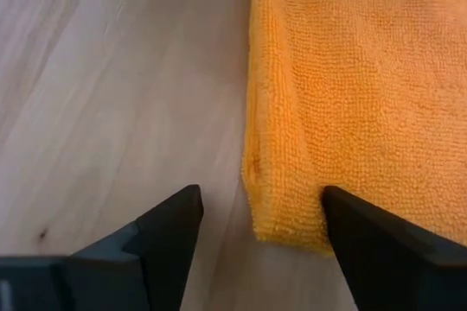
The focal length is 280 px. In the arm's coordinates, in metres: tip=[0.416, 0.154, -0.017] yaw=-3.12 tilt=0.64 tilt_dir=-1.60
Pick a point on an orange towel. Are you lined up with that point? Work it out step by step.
Orange towel: pixel (381, 109)
Going straight down, the gripper lands at: (266, 204)
Gap right in the picture ≈ 0.050 m
Gap up in the picture ≈ 0.041 m
Picture right, in the arm's axes = (cos(yaw), sin(yaw)) = (cos(-3.12), sin(-3.12)) = (-1.000, -0.022)
Picture up, in the arm's axes = (-sin(yaw), cos(yaw)) = (0.022, -1.000)
Move = gap right × picture right + gap up × picture up = 0.050 × (-1.000, -0.022) + 0.041 × (0.022, -1.000) = (-0.049, -0.042) m
Target = tip + move = (0.416, 0.154) + (-0.049, -0.042) = (0.367, 0.112) m
Distance to move = √((-0.049)² + (-0.042)²) = 0.065 m
Lined up (within 0.02 m)? 0.065 ≥ 0.02, so no
